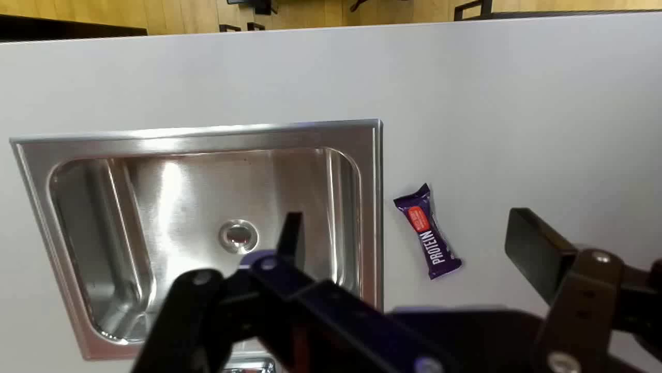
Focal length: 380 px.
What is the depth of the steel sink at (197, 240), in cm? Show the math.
Actual size ~ 49.1 cm
Edge pixels: (46, 250), (382, 230)
Size in pixels = sqrt((382 - 46)**2 + (250 - 230)**2) = 337 px
Depth = focal length * actual size / size in pixels = 380 * 49.1 / 337 = 55.4 cm
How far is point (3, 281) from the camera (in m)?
0.571
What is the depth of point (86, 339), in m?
0.597
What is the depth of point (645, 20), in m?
0.455
